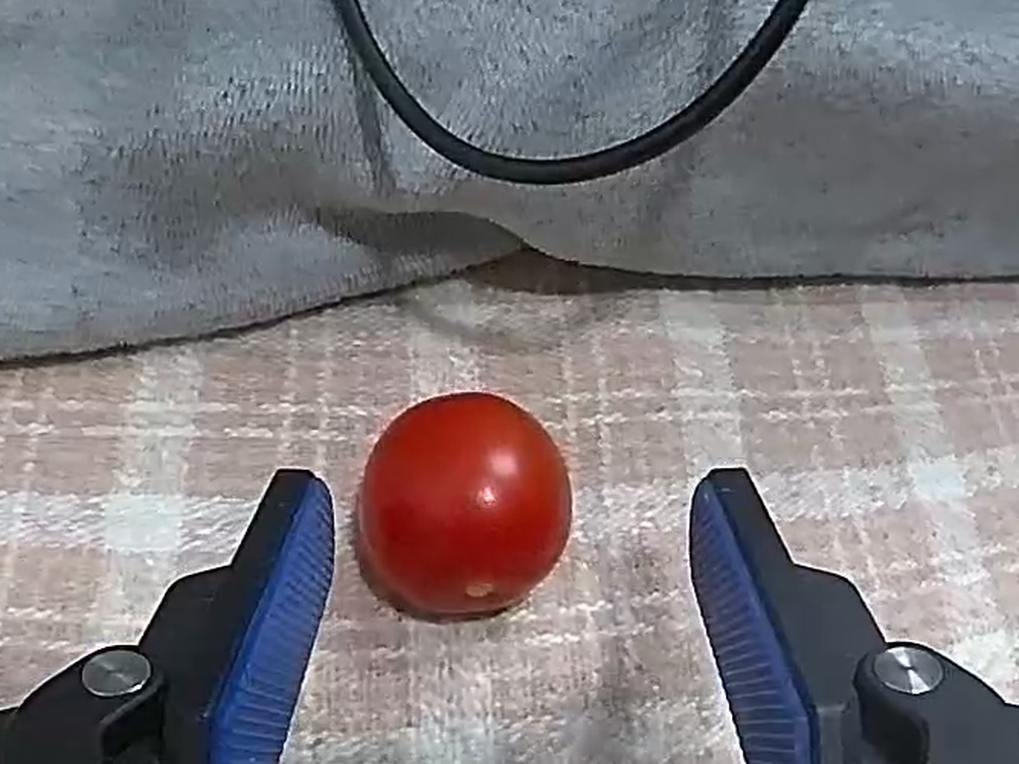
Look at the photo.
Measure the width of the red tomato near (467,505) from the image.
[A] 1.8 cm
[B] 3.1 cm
[B] 3.1 cm
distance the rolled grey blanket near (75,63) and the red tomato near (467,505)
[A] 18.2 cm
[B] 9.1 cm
[B] 9.1 cm
